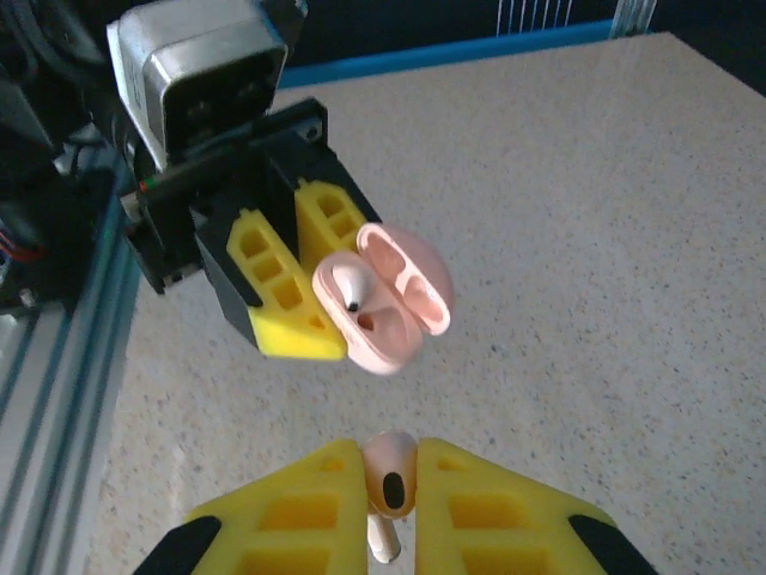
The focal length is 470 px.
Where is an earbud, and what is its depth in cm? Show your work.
Position in the image: (352, 278)
Edge pixels: (347, 265), (362, 303)
Span in the image = √((362 − 347)² + (303 − 265)²) = 41 px
Real span ≈ 1.4 cm
Depth = focal length × real span ÷ span in the image = 470 × 1.4 ÷ 41 = 16.0 cm
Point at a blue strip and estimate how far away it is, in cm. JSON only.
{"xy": [576, 35], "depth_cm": 72.6}
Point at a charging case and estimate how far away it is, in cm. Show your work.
Position in the image: (408, 302)
Edge pixels: (341, 331), (435, 252)
Span in the image = √((435 − 341)² + (331 − 252)²) = 123 px
Real span ≈ 4.4 cm
Depth = focal length × real span ÷ span in the image = 470 × 4.4 ÷ 123 = 16.8 cm
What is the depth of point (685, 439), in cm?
29.7
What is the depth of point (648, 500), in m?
0.275
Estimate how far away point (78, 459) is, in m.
0.319
